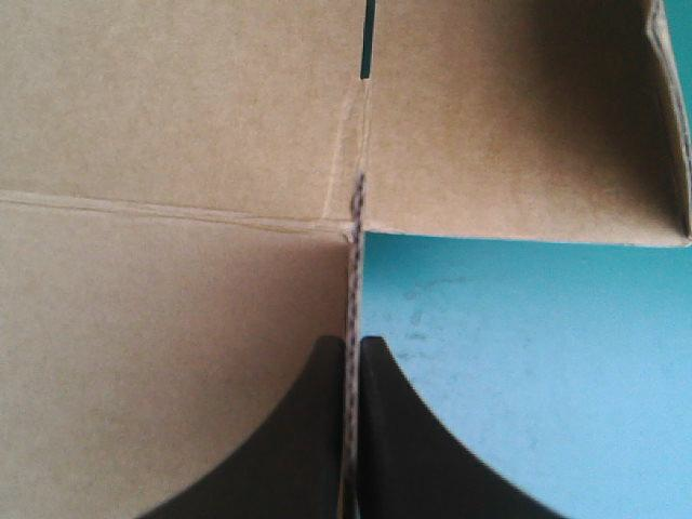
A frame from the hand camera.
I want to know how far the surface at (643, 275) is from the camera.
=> 29.2 cm
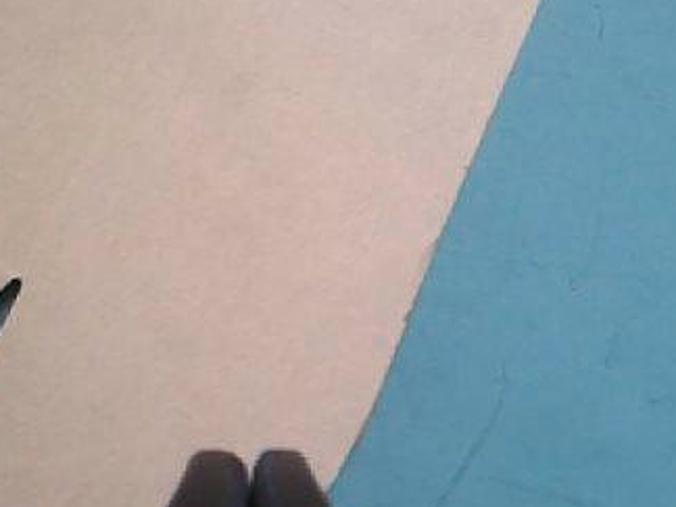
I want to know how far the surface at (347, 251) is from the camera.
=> 29.1 cm
